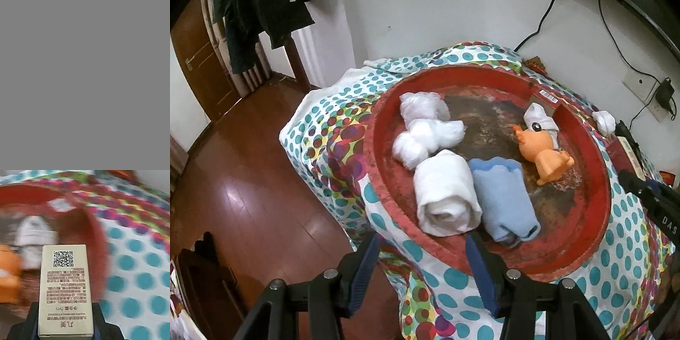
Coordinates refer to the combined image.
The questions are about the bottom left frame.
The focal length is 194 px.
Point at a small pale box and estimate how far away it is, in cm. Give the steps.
Position in the image: (64, 284)
Edges: (39, 296), (91, 295)
Size in the image = sqrt((91 - 39)^2 + (296 - 295)^2) = 52 px
Actual size: about 2.9 cm
Depth = focal length * actual size / size in the image = 194 * 2.9 / 52 = 10.8 cm
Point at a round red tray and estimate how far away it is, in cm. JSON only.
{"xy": [98, 234], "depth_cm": 21.7}
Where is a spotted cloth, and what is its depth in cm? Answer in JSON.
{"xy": [144, 303], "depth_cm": 19.8}
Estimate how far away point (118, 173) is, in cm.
38.4
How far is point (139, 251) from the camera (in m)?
0.25
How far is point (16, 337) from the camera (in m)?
0.09
